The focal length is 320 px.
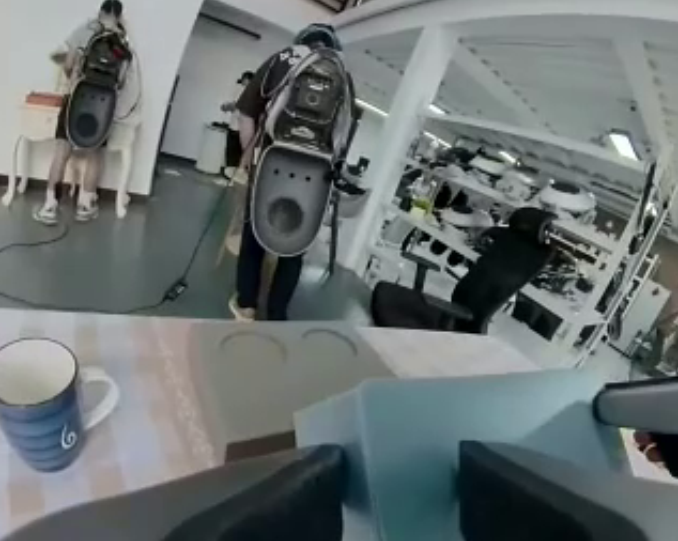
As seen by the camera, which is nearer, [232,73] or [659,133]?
[659,133]

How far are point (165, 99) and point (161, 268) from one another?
1403 mm

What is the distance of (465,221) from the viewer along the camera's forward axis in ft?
6.583

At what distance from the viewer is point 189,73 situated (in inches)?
139.22

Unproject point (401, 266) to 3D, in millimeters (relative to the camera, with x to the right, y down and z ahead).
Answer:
(475, -35, 2456)

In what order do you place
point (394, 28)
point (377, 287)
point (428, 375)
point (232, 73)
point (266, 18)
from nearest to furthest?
point (428, 375) → point (377, 287) → point (394, 28) → point (266, 18) → point (232, 73)

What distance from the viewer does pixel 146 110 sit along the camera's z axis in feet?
7.337

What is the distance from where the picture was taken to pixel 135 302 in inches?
59.10

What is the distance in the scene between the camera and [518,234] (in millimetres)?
1307

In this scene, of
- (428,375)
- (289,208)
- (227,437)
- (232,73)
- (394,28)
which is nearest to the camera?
(227,437)

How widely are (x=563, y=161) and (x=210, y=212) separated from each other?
9.263ft

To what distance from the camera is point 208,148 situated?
3.930m

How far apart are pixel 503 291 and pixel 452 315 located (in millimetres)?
261

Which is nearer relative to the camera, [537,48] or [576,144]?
[576,144]

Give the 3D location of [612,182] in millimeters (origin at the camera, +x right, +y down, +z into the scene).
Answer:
(1602, -551, 1467)

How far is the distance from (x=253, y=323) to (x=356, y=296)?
6.373ft

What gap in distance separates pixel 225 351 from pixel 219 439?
0.104 m

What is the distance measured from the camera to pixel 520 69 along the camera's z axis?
241.9 cm

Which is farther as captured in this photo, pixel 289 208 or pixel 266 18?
pixel 266 18

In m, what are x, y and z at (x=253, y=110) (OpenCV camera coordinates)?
(-0.373, -0.667, 1.292)

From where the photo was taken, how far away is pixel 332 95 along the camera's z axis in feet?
3.872

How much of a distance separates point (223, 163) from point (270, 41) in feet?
5.453

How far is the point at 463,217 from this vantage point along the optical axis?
6.615 ft
